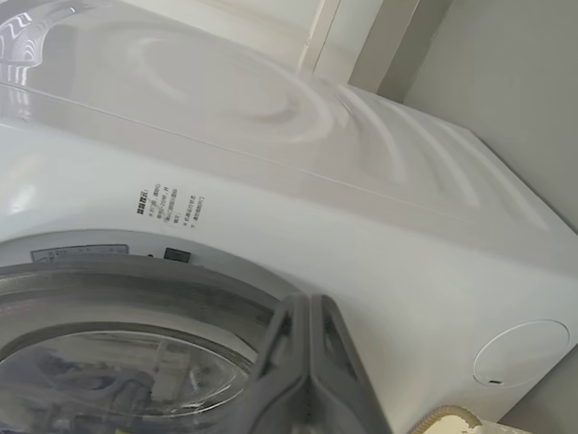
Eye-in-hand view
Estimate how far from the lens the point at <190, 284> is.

about 0.323 meters

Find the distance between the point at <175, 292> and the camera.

about 0.327 meters

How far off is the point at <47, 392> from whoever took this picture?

about 0.458 meters

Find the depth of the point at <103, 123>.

about 0.316 meters

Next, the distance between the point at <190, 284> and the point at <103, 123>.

about 0.128 meters

